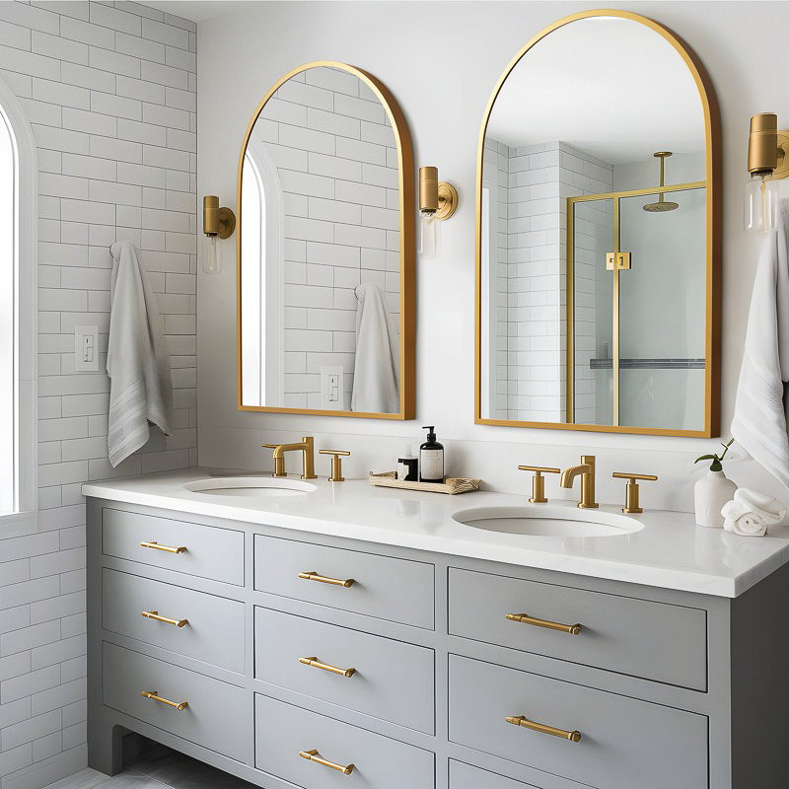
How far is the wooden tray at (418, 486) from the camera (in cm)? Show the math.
Opposite edges: (369, 479), (480, 488)
True size ≈ 33.1 cm
Apparent size = sqrt((480 - 369)^2 + (488 - 479)^2) = 111 px
Focal length ≈ 840 px
Distance from the camera = focal length * true size / apparent size = 840 * 33.1 / 111 = 250.5 cm
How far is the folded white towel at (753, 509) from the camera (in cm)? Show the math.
Opposite edges: (720, 512), (786, 512)
True size ≈ 14.8 cm
Apparent size = 786 - 720 = 66 px
Distance from the camera = focal length * true size / apparent size = 840 * 14.8 / 66 = 188.4 cm
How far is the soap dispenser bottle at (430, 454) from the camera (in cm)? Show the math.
Opposite edges: (432, 426), (431, 482)
True size ≈ 17.1 cm
Apparent size = sqrt((432 - 431)^2 + (482 - 426)^2) = 56 px
Distance from the camera = focal length * true size / apparent size = 840 * 17.1 / 56 = 256.5 cm
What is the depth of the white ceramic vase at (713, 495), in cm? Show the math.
Opposite edges: (715, 471), (715, 528)
True size ≈ 13.3 cm
Apparent size = 528 - 471 = 57 px
Distance from the camera = focal length * true size / apparent size = 840 * 13.3 / 57 = 196.0 cm
